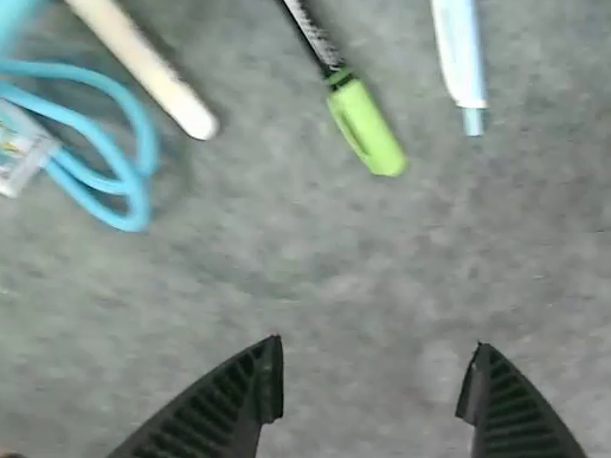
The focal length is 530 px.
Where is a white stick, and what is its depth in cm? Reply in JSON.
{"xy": [110, 34], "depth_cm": 20.0}
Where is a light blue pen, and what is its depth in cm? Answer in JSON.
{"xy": [455, 13], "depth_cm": 20.9}
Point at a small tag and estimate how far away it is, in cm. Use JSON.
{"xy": [5, 126], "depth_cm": 21.3}
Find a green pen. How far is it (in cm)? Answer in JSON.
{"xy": [362, 126], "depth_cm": 21.6}
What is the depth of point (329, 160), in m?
0.23
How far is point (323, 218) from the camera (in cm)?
23.4
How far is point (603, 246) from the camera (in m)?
0.25
